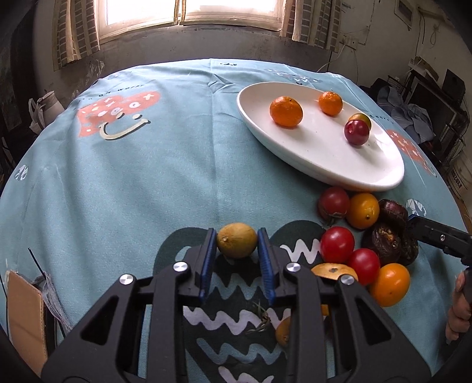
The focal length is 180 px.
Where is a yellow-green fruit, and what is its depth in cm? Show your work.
Pixel: (237, 240)
Edge pixels: (234, 222), (239, 258)
Apparent size = √((239 − 234)² + (258 − 222)²) = 36 px
True size ≈ 2.4 cm
Depth = focal length × true size / apparent size = 180 × 2.4 / 36 = 12.0 cm
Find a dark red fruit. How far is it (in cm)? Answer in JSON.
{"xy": [356, 132], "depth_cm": 20.3}
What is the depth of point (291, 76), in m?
0.37
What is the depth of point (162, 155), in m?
0.17
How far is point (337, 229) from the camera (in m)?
0.12
